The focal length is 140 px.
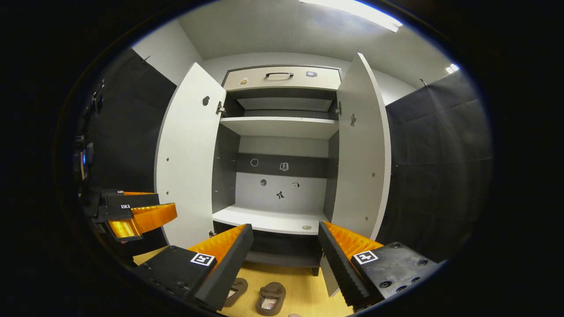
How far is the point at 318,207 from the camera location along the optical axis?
28.11 inches

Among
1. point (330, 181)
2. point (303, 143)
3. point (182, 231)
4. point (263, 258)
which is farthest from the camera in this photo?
point (303, 143)

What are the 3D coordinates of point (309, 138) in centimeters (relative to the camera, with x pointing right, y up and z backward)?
(14.3, 15.2, -75.9)

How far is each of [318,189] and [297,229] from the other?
323 mm

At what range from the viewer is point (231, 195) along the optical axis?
71.0 cm

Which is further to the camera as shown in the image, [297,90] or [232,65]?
[232,65]

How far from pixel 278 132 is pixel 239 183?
1.295 ft

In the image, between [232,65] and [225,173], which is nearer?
[225,173]

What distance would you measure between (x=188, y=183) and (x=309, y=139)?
2.103 feet

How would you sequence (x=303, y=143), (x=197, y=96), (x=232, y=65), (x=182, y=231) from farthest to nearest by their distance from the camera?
(x=232, y=65), (x=303, y=143), (x=197, y=96), (x=182, y=231)

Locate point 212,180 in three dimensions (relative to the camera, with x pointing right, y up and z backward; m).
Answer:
(-0.292, -0.085, -0.523)

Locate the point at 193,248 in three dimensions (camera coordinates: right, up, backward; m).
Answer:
(-0.074, -0.081, -0.074)

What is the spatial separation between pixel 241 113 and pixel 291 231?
0.74 meters

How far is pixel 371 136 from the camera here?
0.839 feet

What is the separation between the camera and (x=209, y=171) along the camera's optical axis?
0.49m

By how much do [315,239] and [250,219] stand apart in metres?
0.42

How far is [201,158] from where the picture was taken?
0.44 meters

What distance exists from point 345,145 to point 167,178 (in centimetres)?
54.0

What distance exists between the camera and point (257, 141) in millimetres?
790

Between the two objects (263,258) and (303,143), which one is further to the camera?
(303,143)

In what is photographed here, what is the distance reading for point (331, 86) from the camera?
513 mm

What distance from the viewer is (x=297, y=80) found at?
20.78 inches

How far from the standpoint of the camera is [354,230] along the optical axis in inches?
10.11
